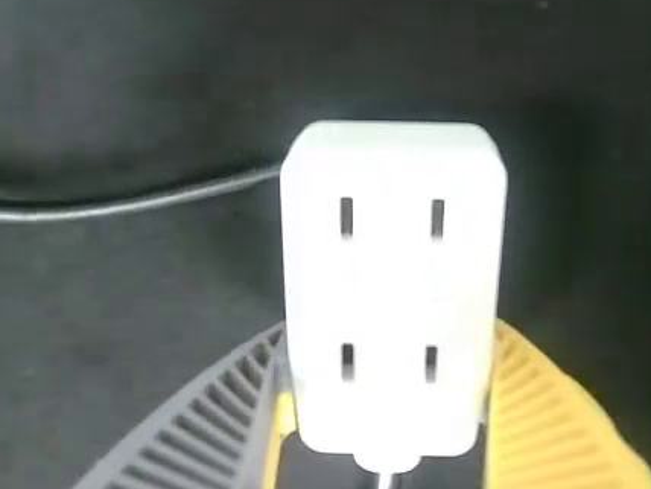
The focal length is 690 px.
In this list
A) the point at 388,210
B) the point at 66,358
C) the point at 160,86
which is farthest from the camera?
the point at 66,358

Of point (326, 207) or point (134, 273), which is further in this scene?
point (134, 273)

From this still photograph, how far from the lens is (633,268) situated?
0.121 m

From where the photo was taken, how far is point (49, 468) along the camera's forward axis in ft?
0.483

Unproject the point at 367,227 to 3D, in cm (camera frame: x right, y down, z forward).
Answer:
(0.6, -0.2, 9.8)

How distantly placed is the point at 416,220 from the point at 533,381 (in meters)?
0.032

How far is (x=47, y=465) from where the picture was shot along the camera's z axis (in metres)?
0.147

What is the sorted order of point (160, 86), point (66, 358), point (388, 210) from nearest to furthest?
point (388, 210) < point (160, 86) < point (66, 358)

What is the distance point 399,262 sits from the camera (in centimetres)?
9.9

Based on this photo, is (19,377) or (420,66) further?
(19,377)

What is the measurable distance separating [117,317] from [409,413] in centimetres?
5.9

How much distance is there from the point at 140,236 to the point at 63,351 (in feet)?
0.097

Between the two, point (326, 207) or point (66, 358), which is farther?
point (66, 358)

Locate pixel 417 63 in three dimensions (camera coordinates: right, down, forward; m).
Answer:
(0.015, -0.029, 0.111)

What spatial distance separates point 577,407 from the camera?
9.8cm

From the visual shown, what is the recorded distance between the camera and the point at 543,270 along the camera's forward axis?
0.401ft

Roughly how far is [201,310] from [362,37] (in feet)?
0.189

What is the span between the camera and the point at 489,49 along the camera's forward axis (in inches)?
4.32

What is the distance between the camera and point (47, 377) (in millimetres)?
139

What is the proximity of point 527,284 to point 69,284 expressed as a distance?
0.084m

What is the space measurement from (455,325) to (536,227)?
29 millimetres

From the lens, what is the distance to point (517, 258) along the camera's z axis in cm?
12.2

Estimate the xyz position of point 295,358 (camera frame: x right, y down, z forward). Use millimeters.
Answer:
(-5, 18, 108)
